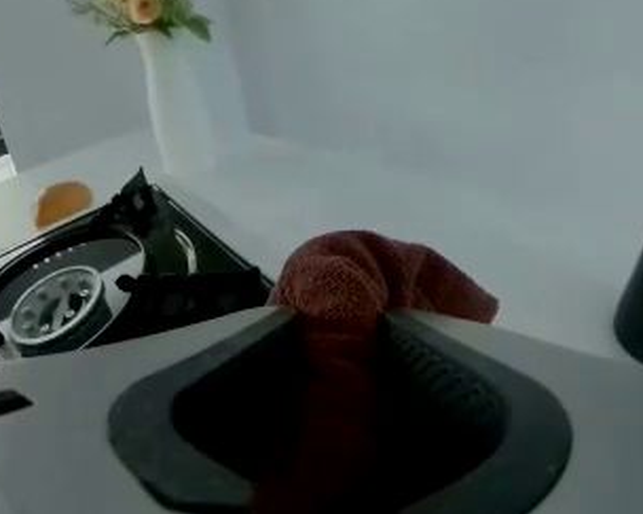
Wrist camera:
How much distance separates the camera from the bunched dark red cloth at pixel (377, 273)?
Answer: 117mm.
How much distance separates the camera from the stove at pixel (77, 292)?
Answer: 192mm.
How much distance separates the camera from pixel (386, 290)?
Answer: 117mm.
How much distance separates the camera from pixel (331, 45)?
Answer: 907mm.
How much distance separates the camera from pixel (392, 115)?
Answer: 901mm.
